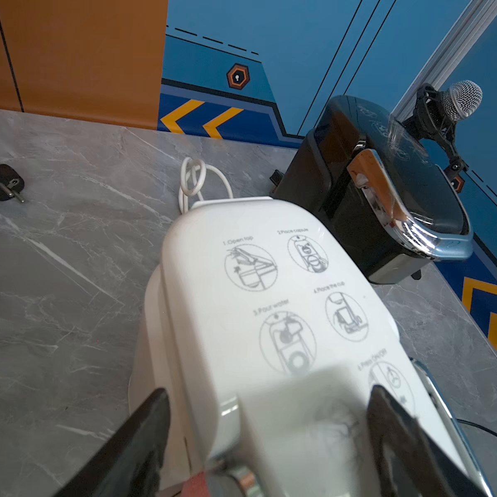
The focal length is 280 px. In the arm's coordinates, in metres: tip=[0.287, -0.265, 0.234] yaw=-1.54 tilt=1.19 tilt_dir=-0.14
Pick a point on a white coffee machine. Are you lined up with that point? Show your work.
White coffee machine: at (269, 302)
Where the gripper would land if lowered straight down: (270, 401)
Offset right in the image ≈ -0.003 m
Offset up in the image ≈ 0.031 m
Image right, in the arm's axes = (cos(yaw), sin(yaw)) = (cos(-1.54), sin(-1.54)) = (0.031, -1.000)
Image up, in the arm's axes = (-sin(yaw), cos(yaw)) = (1.000, 0.031)
Move = offset right × image right + offset up × image up = -0.003 × (0.031, -1.000) + 0.031 × (1.000, 0.031) = (0.031, 0.004) m
Goal = tip + move = (0.287, -0.265) + (0.031, 0.004) = (0.318, -0.261) m
Length of the move = √(0.031² + 0.004²) = 0.031 m
Lined up (within 0.02 m)? 0.031 ≥ 0.02, so no
